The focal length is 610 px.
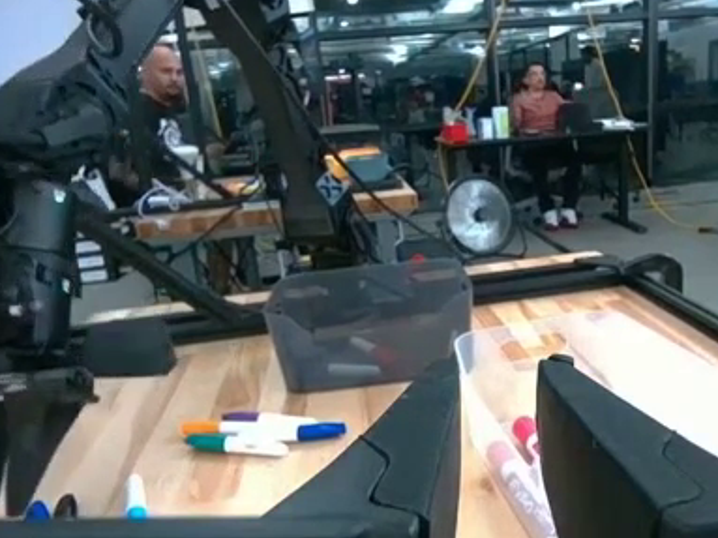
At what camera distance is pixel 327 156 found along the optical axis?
700 mm

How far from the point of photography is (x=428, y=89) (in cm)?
398.5

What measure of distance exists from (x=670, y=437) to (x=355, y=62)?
416.7cm

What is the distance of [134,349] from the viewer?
0.380 metres

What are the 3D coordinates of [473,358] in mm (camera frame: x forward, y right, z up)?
(606, 116, -91)

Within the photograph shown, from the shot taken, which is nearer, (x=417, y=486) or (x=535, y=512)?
(x=417, y=486)

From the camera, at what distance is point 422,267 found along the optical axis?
0.549m

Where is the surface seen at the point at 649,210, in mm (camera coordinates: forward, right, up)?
(4391, 2211, 449)

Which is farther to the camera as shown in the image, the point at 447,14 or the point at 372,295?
the point at 447,14

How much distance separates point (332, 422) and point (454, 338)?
142mm

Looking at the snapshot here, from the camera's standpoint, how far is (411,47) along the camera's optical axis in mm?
3954

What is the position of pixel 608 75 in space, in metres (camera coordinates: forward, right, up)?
(3.977, 1.695, 1.320)

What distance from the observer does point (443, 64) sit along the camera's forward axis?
3.946m

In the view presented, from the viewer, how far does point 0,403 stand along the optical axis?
1.345ft

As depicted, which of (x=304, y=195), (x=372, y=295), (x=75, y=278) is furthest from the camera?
(x=304, y=195)

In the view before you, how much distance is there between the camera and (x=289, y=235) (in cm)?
71.4

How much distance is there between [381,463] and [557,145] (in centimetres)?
388.2

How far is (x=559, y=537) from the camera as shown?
8.7 cm

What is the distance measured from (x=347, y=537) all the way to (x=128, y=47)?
510 mm

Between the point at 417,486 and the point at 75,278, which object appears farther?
the point at 75,278

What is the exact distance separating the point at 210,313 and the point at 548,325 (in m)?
0.405

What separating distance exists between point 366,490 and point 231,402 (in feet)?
1.812

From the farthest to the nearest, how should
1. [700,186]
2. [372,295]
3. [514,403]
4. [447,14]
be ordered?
1. [700,186]
2. [447,14]
3. [372,295]
4. [514,403]
